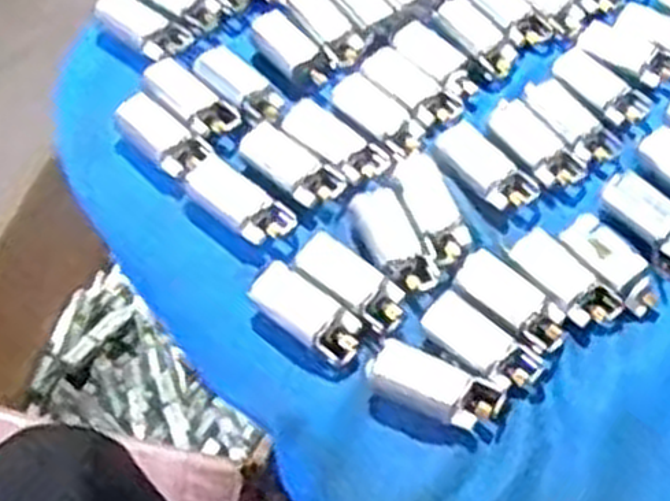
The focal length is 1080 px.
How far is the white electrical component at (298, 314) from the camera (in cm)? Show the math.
Opposite edges: (257, 277), (358, 350)
Actual span ~ 4.7 cm
Span in pixels = sqrt((358 - 257)**2 + (350 - 277)**2) = 125 px
Distance from the camera = focal length * actual span / span in pixels = 1080 * 4.7 / 125 = 40.6 cm
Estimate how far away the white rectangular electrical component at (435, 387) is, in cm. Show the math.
Opposite edges: (370, 359), (498, 416)
Actual span ~ 5.0 cm
Span in pixels = sqrt((498 - 370)**2 + (416 - 359)**2) = 140 px
Distance from the camera = focal length * actual span / span in pixels = 1080 * 5.0 / 140 = 38.6 cm
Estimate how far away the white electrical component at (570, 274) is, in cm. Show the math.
Opposite edges: (520, 237), (610, 325)
Actual span ~ 4.9 cm
Span in pixels = sqrt((610 - 520)**2 + (325 - 237)**2) = 126 px
Distance from the camera = focal length * actual span / span in pixels = 1080 * 4.9 / 126 = 42.0 cm
